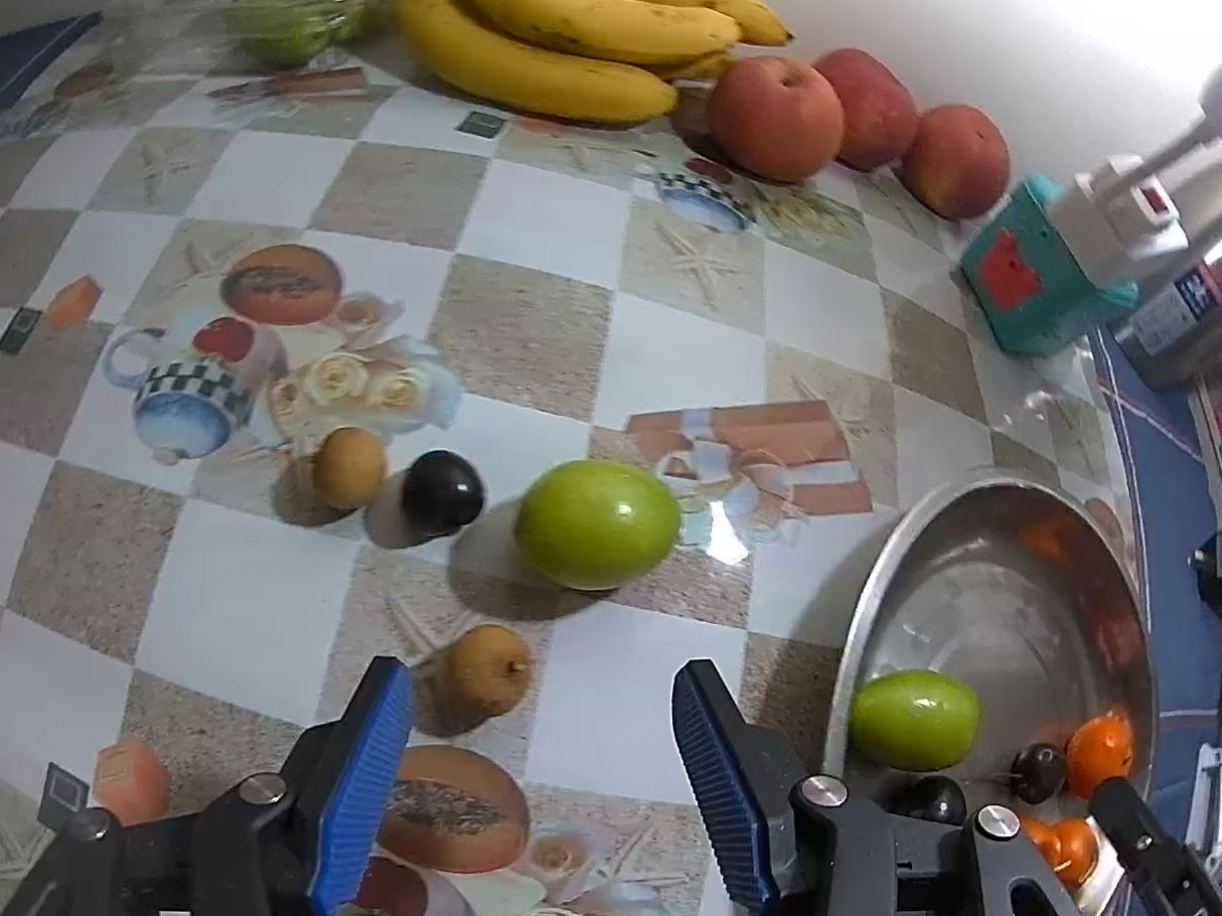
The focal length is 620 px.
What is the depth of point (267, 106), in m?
0.256
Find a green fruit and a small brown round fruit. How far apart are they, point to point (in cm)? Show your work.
Green fruit: pixel (595, 522), depth ≈ 17.2 cm
Small brown round fruit: pixel (349, 464), depth ≈ 18.1 cm
Gap across the image ≈ 7.5 cm
Depth gap = 18.1 - 17.2 = 0.9 cm
Total distance = √(gap across the image² + depth gap²) = √(7.5² + 0.9²) = 7.6 cm
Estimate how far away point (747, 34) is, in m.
0.254
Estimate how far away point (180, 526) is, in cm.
18.8
